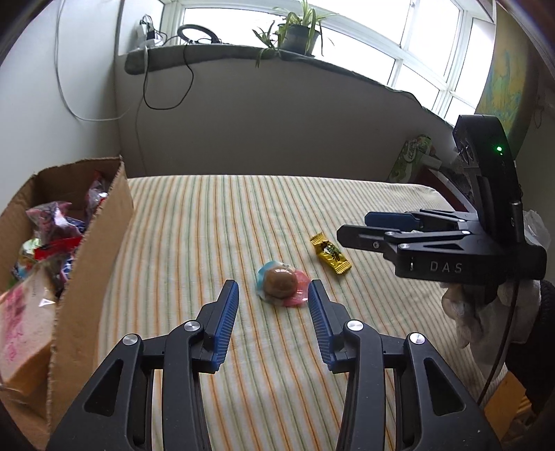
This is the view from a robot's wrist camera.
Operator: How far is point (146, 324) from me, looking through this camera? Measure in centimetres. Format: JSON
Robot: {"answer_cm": 13}
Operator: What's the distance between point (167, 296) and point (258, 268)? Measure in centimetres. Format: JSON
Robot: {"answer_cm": 8}
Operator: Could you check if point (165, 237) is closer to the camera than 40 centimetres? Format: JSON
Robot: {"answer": true}
